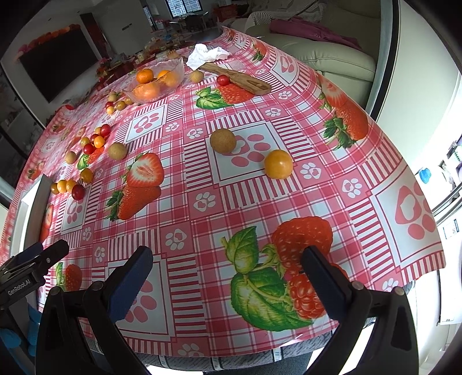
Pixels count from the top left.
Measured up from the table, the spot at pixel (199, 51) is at 2 inches.
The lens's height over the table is 5 inches.
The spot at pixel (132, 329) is 0 inches above the table.
